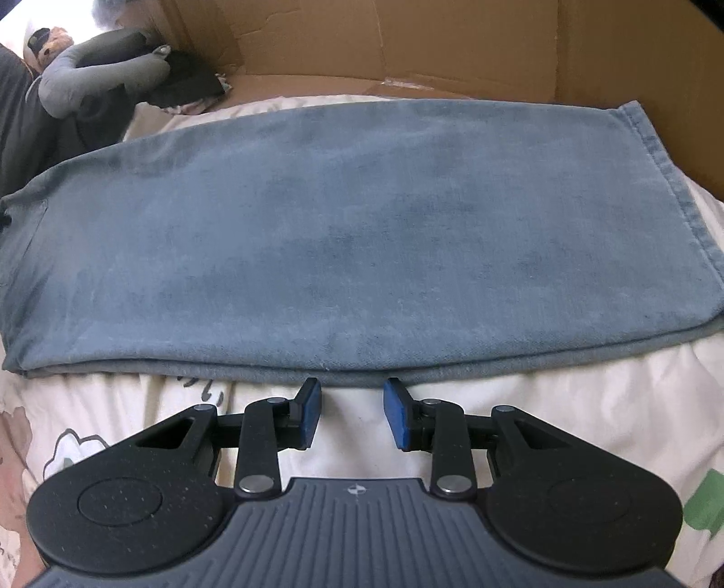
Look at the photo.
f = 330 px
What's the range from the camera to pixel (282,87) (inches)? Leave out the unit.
16.9
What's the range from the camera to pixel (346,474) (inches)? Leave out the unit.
5.5
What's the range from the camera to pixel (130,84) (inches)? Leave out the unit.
14.3
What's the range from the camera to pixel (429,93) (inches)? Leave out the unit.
12.9
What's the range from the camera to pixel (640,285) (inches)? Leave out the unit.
5.8
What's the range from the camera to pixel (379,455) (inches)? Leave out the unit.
5.6
